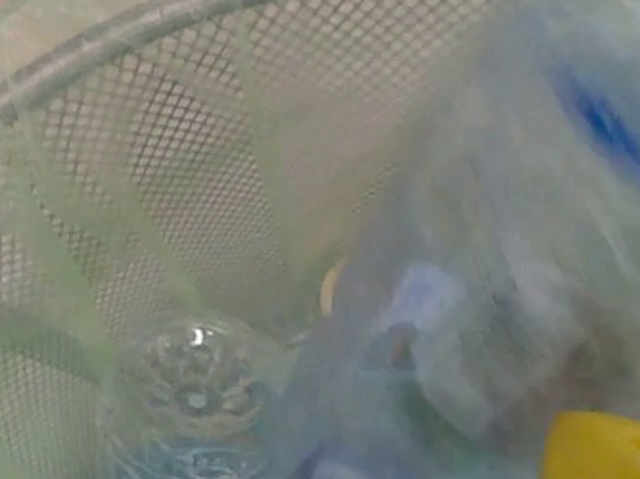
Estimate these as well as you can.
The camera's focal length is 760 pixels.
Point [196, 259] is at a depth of 22.5 centimeters.
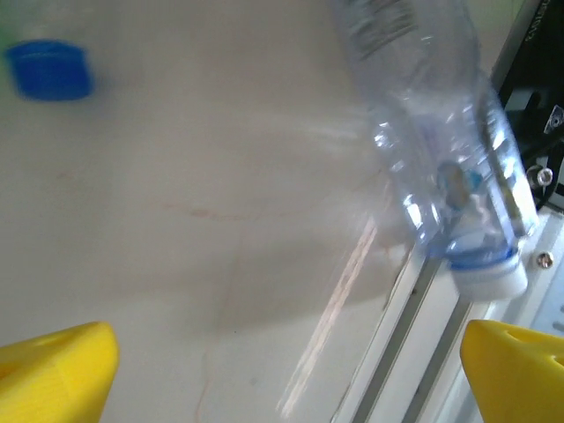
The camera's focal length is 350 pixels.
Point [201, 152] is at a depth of 18.8 centimeters.
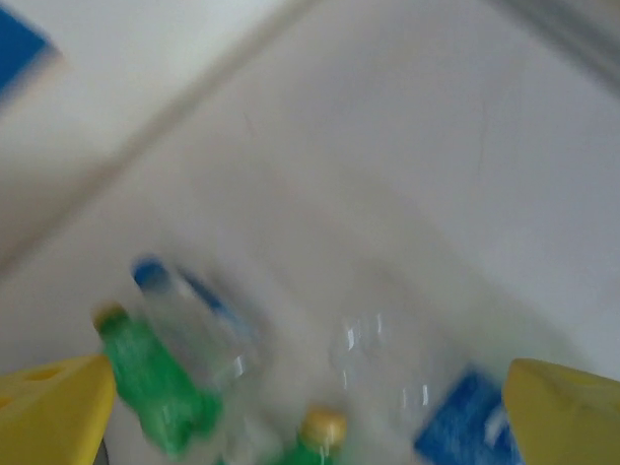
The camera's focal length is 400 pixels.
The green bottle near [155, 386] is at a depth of 31.8 centimeters.
